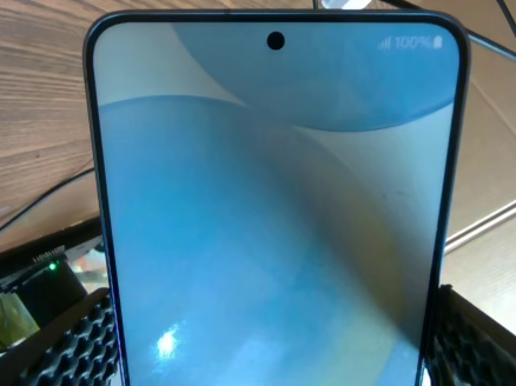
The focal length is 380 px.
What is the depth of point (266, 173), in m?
0.080
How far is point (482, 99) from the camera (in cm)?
74.9
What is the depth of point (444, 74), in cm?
7.4
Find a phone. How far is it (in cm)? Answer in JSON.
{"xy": [276, 115], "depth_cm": 7.6}
